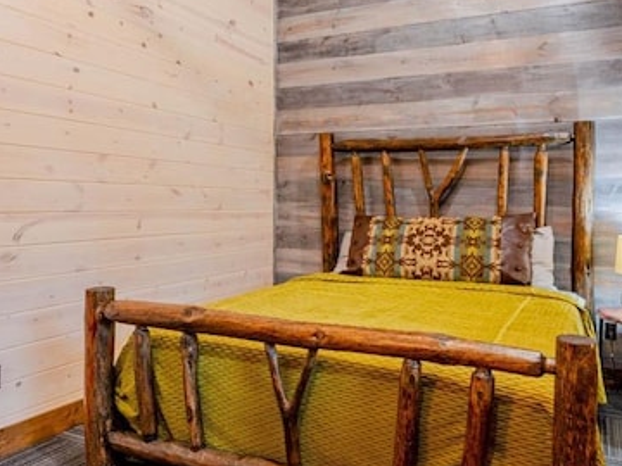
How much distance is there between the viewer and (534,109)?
294 centimetres

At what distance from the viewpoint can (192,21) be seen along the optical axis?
3073 millimetres

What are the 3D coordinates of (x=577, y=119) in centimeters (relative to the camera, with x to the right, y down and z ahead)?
(149, -63, 283)

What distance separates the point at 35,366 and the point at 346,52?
245 centimetres

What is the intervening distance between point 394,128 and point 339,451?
87.3 inches

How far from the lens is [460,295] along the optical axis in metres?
2.42

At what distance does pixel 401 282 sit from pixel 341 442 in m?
1.28

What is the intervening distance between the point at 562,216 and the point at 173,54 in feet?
7.58

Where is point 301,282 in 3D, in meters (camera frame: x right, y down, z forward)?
(-0.04, 0.26, 2.93)

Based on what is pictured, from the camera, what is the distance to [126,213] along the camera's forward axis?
2750 mm

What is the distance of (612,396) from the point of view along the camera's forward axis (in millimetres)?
2692

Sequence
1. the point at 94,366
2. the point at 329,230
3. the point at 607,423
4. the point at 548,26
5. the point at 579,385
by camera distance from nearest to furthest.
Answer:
1. the point at 579,385
2. the point at 94,366
3. the point at 607,423
4. the point at 548,26
5. the point at 329,230

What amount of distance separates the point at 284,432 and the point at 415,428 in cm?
44

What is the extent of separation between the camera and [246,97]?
351cm

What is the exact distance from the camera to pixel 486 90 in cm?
306

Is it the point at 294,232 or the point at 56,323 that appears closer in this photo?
the point at 56,323

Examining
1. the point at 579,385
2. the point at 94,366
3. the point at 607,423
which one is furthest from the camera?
the point at 607,423

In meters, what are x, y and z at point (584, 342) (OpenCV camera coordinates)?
(0.64, 0.26, 1.21)

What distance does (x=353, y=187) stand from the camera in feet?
11.5

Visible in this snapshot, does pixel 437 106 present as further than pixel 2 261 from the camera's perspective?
Yes

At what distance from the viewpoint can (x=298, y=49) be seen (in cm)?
368

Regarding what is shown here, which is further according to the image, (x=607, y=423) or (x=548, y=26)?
(x=548, y=26)

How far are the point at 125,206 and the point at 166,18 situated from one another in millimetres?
1021
